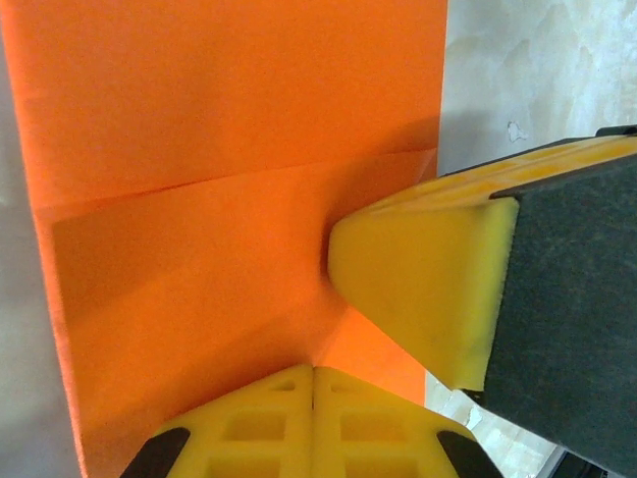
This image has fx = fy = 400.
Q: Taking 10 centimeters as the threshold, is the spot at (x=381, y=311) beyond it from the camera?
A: No
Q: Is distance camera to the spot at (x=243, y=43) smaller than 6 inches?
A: Yes
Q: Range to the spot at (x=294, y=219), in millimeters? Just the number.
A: 82
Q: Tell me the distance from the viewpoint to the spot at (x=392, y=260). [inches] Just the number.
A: 2.9
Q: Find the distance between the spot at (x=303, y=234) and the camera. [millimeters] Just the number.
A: 84
